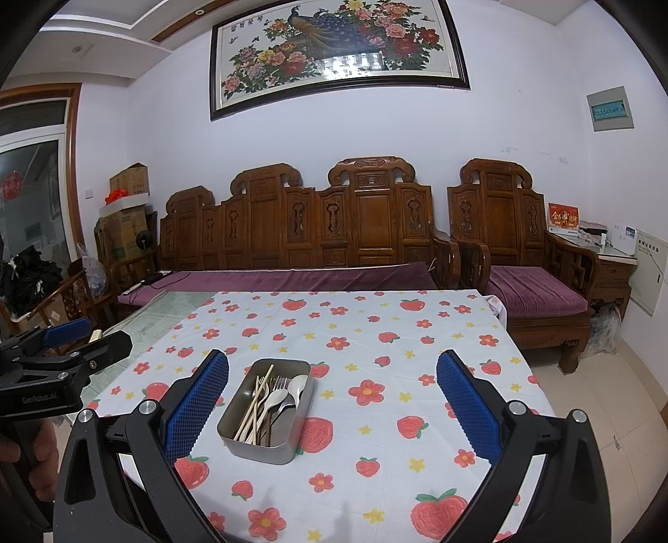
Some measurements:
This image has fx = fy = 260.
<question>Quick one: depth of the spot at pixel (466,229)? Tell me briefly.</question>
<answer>Approximately 1.36 meters.</answer>
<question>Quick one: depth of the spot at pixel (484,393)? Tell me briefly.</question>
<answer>Approximately 0.07 meters.</answer>
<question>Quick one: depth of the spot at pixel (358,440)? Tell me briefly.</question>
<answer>Approximately 0.36 meters.</answer>
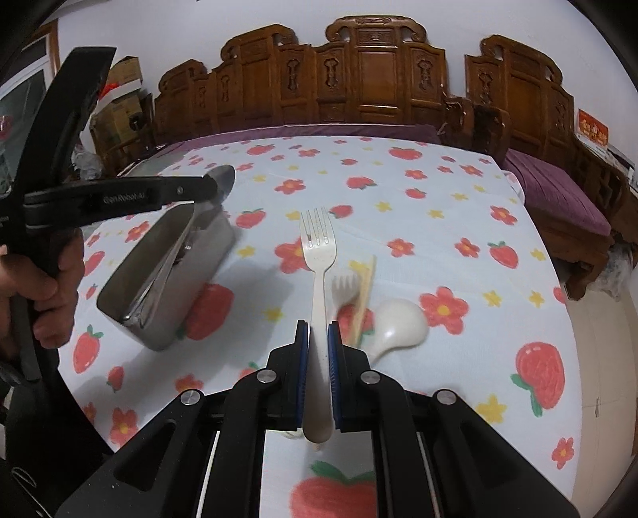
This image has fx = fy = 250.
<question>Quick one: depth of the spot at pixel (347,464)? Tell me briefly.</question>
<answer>Approximately 0.14 meters.</answer>
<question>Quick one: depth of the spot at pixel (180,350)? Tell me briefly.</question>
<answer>Approximately 0.23 meters.</answer>
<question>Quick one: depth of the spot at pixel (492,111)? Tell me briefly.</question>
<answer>Approximately 0.51 meters.</answer>
